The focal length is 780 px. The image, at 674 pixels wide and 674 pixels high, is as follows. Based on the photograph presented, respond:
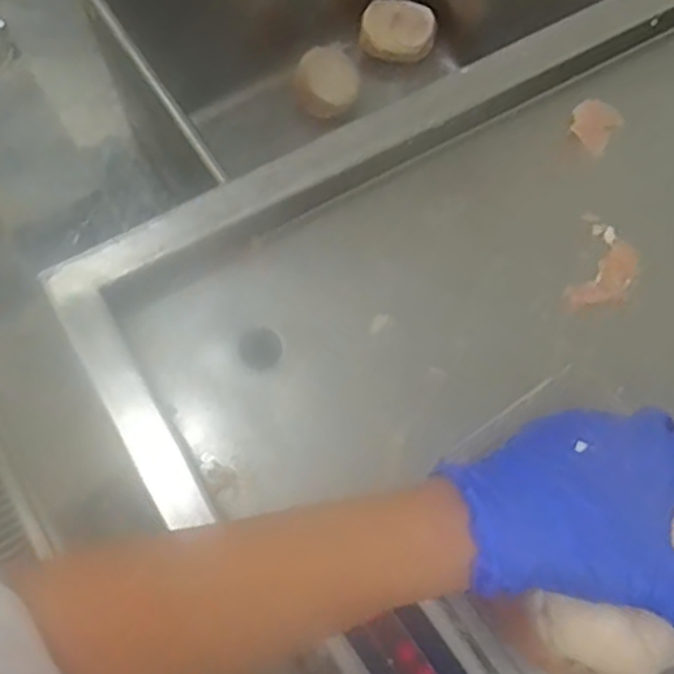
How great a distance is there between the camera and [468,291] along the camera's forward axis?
670 mm

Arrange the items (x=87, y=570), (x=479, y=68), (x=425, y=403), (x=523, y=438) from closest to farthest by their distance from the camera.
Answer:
(x=87, y=570), (x=523, y=438), (x=425, y=403), (x=479, y=68)

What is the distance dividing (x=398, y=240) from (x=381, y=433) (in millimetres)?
170

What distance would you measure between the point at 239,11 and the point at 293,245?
110.2 centimetres

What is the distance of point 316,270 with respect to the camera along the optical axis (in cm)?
67.2

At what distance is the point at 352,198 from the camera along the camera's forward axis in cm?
68.6

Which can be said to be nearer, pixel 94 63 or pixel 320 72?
pixel 320 72

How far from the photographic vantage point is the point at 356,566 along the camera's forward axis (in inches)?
13.07

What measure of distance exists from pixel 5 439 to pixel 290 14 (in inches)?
39.69

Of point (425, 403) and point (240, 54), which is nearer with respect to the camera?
point (425, 403)

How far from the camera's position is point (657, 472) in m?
0.367

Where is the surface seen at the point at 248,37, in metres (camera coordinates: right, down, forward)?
(-0.185, -0.626, 1.619)

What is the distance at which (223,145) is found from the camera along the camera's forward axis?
144.7 cm

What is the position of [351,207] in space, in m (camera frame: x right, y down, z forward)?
(0.013, -0.113, 0.684)

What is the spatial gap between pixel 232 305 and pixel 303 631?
369 mm

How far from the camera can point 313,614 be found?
0.327 metres

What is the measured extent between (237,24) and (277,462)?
124.7cm

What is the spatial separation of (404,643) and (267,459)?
0.593ft

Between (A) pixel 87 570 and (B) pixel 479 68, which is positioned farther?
(B) pixel 479 68

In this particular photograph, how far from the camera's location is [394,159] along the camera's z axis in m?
0.692

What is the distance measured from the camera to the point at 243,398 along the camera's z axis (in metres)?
0.631

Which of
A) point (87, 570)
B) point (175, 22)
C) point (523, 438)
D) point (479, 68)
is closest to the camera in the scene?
point (87, 570)

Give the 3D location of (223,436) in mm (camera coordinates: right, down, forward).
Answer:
(-89, 78, 615)
